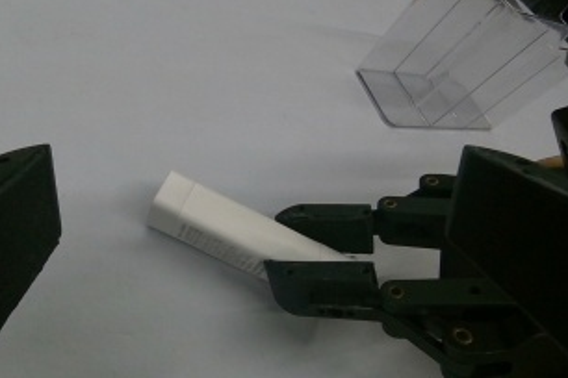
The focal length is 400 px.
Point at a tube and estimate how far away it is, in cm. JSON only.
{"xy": [223, 232], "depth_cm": 16.6}
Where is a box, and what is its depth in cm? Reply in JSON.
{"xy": [466, 54], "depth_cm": 25.1}
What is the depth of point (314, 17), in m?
0.342
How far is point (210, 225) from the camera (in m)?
0.166
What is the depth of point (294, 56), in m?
0.296
